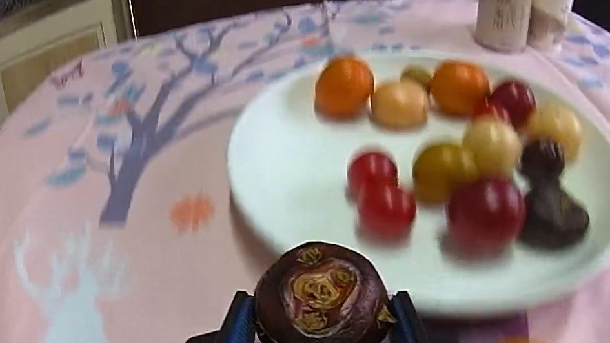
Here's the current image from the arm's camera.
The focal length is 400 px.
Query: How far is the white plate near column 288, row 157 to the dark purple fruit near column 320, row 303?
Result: 16.5 centimetres
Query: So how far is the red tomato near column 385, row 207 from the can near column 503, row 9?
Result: 34.0 centimetres
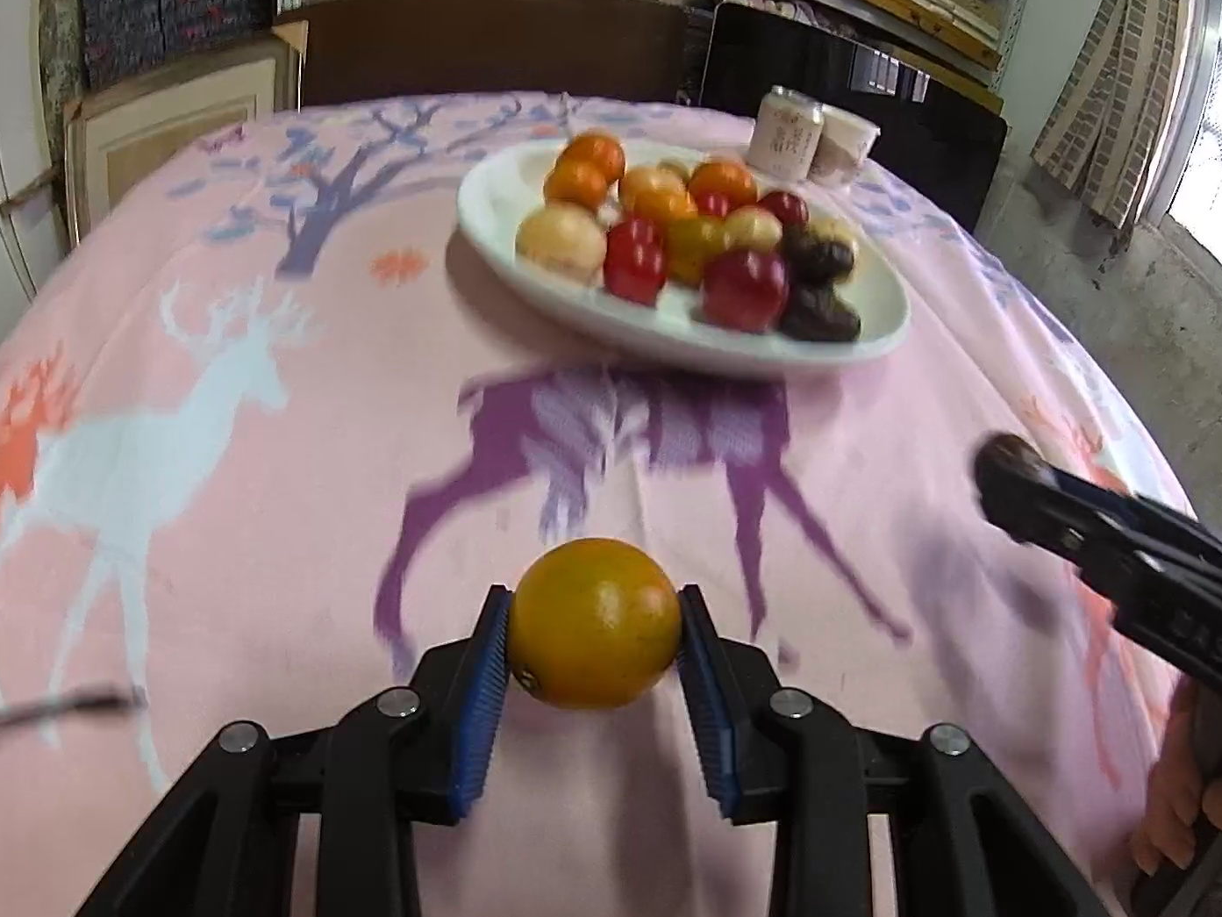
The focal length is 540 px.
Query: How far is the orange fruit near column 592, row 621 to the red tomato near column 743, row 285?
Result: 17.3 centimetres
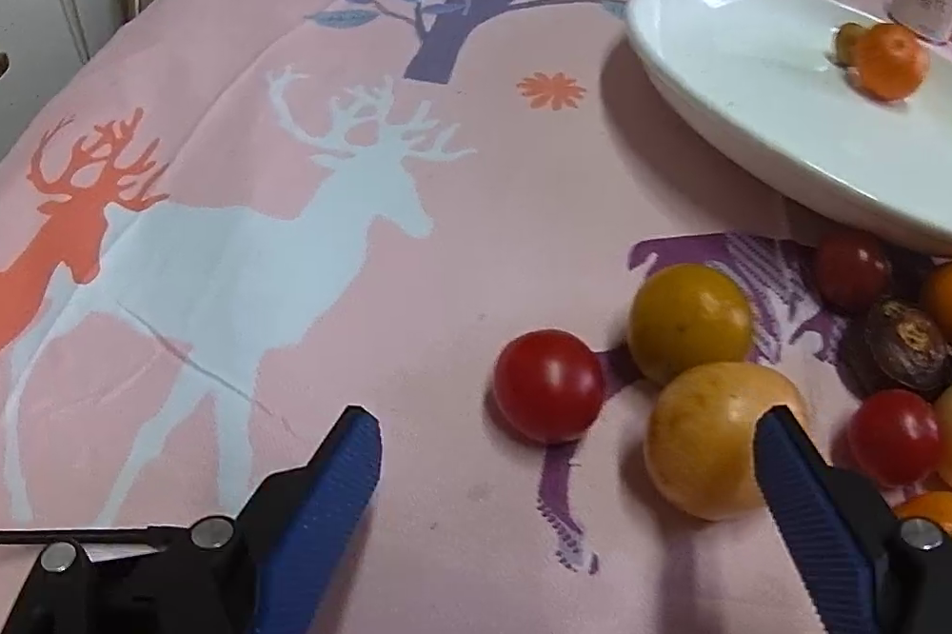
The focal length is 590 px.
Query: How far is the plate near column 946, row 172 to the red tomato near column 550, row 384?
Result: 25.3 centimetres
